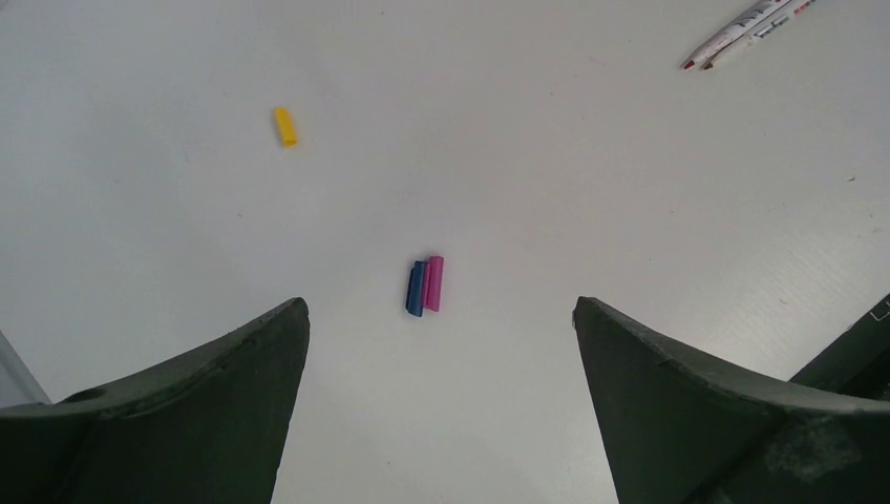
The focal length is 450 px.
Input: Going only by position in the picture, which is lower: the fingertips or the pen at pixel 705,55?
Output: the fingertips
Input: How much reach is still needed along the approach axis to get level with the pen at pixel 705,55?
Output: approximately 23 cm
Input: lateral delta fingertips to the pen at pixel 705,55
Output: right 19 cm
